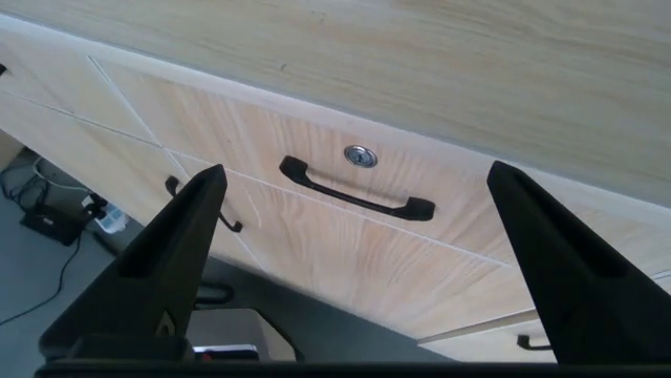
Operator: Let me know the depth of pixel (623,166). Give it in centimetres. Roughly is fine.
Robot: 18 cm
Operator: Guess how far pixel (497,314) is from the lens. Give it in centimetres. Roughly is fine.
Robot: 39 cm
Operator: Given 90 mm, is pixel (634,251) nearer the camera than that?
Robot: no
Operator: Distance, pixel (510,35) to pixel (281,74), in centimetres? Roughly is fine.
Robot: 14 cm
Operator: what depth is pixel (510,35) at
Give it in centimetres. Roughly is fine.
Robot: 21 cm
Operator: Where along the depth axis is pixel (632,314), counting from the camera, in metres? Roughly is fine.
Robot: 0.07 m
